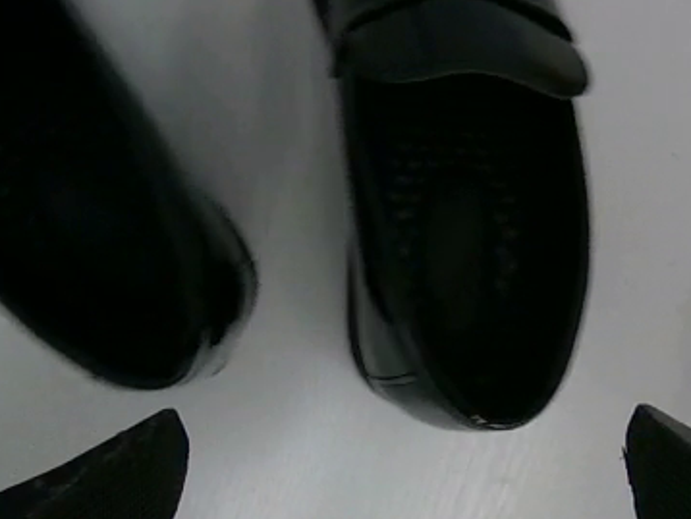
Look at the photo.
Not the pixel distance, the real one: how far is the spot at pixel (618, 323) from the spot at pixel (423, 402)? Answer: about 143 millimetres
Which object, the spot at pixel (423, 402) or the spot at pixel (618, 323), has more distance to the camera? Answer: the spot at pixel (618, 323)
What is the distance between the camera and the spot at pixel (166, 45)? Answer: about 316 millimetres
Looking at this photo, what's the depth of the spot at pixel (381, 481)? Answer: about 327 millimetres
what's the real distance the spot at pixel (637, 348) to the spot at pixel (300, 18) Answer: about 210 millimetres
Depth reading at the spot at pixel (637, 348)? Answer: about 343 millimetres
